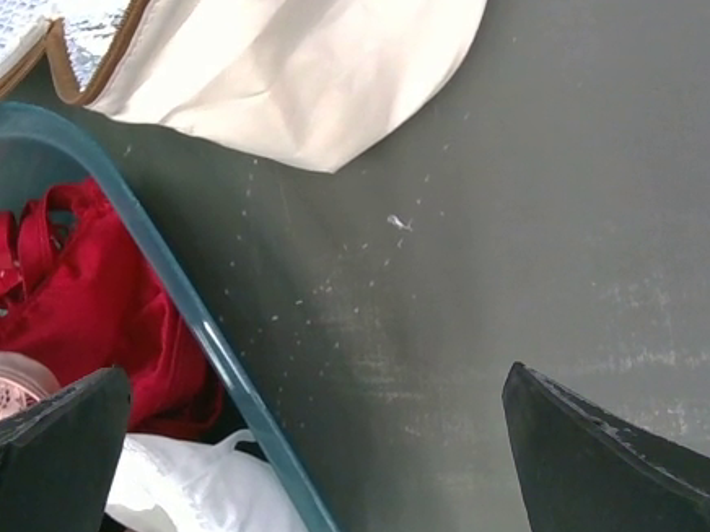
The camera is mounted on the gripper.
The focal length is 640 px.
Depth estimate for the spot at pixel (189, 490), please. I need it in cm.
21.7
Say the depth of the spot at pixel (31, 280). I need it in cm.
33.4
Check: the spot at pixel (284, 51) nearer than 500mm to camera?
Yep.
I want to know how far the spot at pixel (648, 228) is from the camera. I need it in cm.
29.8
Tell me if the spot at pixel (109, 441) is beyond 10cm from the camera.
Yep.
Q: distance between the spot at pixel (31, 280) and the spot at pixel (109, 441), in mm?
237
